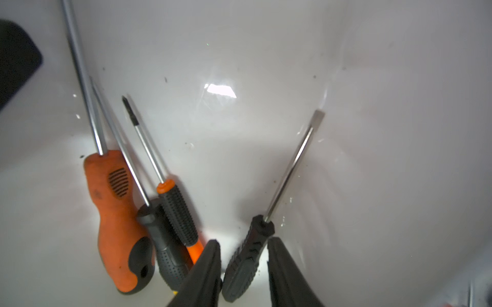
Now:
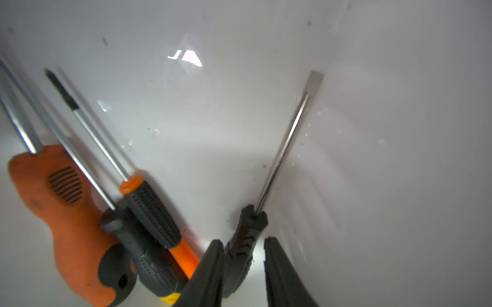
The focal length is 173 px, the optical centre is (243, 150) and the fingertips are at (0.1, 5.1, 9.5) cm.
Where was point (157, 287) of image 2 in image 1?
[173, 280]
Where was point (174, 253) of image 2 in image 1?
[191, 251]
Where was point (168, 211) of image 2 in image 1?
[190, 212]
